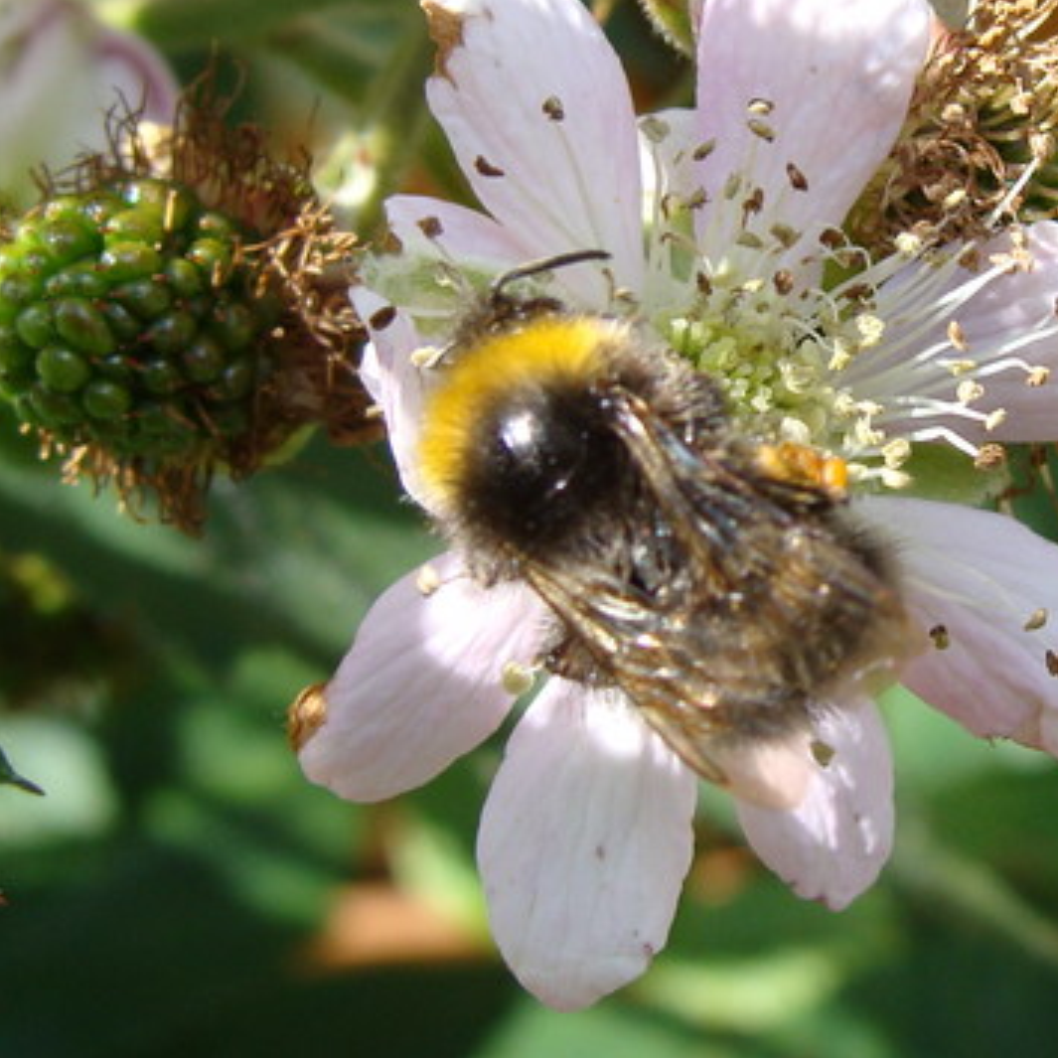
lens-to-bumblebee near (657, 534) distance:
111 mm
3D distance between the bumblebee near (657, 534) and pixel (320, 606):
22 mm
pixel (126, 350) camera distance:
113 mm
depth of pixel (952, 87):
117 mm
